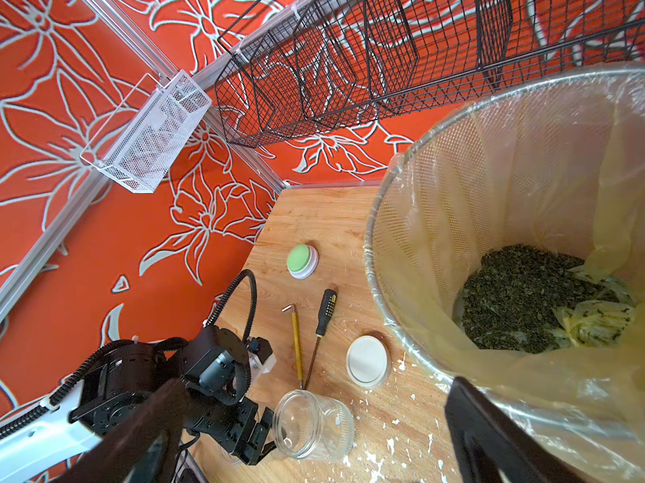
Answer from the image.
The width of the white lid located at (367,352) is 7.9 cm.
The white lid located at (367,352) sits 49.0 cm from the camera.
